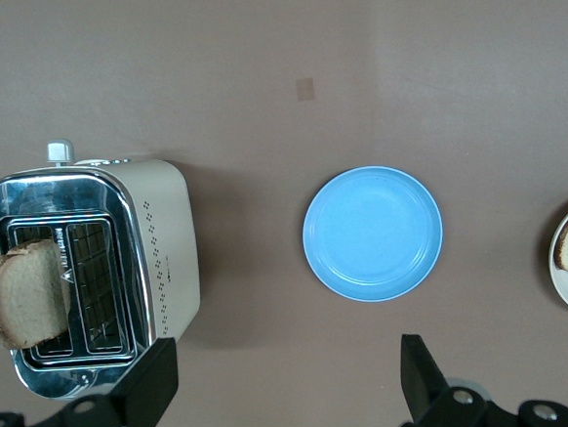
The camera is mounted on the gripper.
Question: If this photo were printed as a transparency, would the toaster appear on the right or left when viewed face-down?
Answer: right

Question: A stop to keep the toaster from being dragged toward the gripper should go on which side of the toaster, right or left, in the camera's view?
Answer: right

